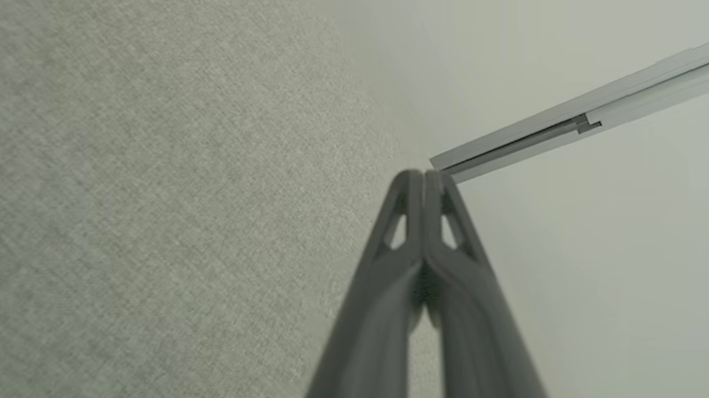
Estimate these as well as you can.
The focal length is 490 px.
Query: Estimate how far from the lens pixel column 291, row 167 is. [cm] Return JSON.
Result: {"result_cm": 27}
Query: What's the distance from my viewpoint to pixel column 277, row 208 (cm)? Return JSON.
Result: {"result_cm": 25}
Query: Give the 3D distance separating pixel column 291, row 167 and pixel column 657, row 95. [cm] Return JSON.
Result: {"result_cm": 58}
